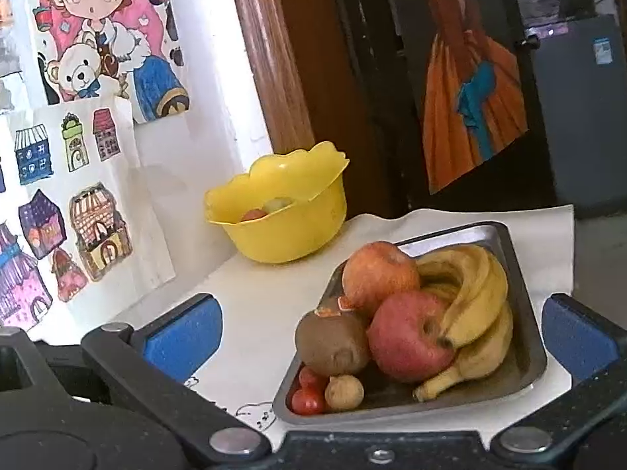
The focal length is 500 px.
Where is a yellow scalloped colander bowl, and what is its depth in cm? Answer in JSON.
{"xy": [311, 169], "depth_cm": 75.2}
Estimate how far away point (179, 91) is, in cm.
68.9
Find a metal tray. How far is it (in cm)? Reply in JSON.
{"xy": [525, 363], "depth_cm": 32.2}
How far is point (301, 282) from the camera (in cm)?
59.4
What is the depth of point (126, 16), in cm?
59.4
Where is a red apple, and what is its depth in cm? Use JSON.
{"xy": [407, 351], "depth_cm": 33.3}
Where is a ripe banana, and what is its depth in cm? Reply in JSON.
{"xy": [477, 360], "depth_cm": 33.0}
